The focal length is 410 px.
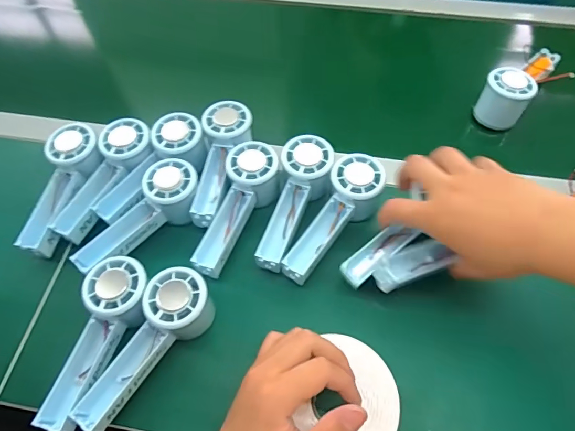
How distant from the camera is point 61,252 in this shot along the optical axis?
0.464 m

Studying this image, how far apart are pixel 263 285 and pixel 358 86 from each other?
86.2 cm

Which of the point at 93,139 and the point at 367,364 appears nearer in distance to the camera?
the point at 367,364

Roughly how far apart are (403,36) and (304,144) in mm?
786

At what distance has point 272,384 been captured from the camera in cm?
31.2

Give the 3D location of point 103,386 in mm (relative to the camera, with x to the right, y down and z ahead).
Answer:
(-163, 151, 372)

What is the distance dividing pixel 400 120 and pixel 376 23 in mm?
271

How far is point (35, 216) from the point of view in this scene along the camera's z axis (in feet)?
1.476

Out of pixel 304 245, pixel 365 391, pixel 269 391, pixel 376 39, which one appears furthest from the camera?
pixel 376 39

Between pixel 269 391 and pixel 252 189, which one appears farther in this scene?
pixel 252 189

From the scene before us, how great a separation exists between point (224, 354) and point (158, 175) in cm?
20.2

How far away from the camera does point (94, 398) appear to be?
36.8 cm

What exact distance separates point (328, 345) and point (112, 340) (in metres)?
0.202

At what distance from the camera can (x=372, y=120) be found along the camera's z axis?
3.805ft

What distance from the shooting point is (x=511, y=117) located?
0.508 m

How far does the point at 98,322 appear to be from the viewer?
1.282 ft

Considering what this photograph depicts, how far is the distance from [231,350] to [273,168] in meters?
0.197

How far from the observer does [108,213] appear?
1.492 feet

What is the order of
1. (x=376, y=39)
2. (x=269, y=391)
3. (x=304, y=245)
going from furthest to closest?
1. (x=376, y=39)
2. (x=304, y=245)
3. (x=269, y=391)

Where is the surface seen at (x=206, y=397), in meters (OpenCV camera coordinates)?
(-0.081, 0.182, 0.419)

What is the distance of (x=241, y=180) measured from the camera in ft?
1.446

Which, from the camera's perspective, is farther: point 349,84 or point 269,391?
point 349,84

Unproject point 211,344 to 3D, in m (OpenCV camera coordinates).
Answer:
(-0.077, 0.131, 0.423)
